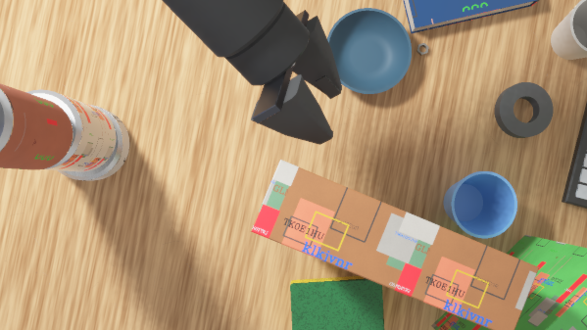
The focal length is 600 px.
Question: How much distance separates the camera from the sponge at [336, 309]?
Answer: 676 millimeters.

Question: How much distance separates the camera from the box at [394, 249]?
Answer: 403 millimeters.

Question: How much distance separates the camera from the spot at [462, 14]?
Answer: 689 millimeters.

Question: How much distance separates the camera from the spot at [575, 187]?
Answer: 692 millimeters.

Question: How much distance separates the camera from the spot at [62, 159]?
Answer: 566 millimeters.

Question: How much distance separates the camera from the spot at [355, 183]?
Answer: 711 millimeters.

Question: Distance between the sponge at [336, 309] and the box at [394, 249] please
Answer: 294 millimeters.

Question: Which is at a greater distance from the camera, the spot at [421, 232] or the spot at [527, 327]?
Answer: The spot at [527, 327].

